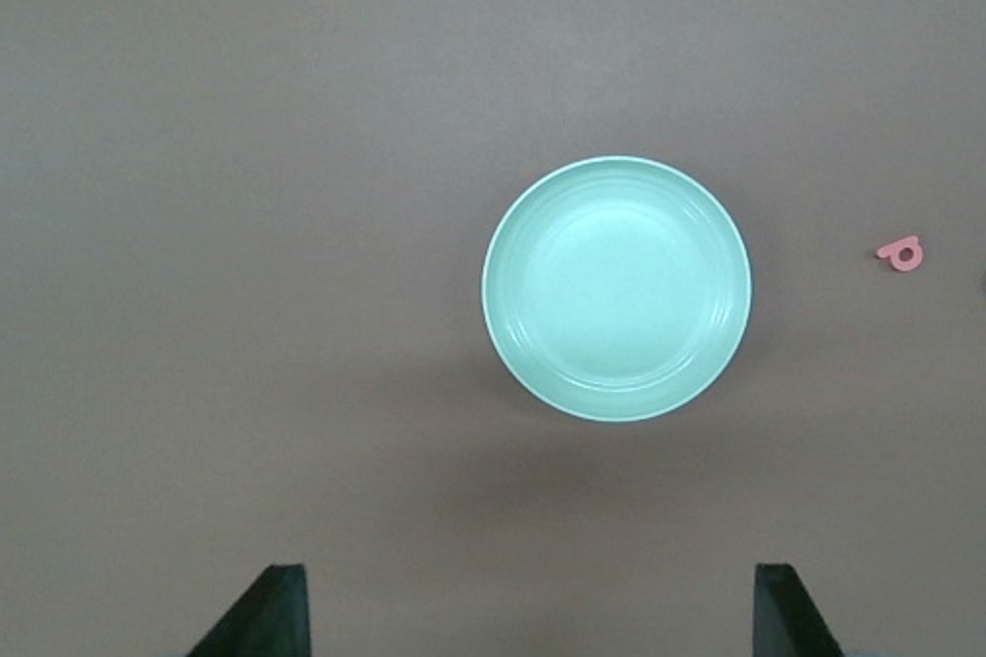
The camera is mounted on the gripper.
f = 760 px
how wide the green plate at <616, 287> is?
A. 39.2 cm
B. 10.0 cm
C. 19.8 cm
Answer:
C
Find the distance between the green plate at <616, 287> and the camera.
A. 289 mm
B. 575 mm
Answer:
B
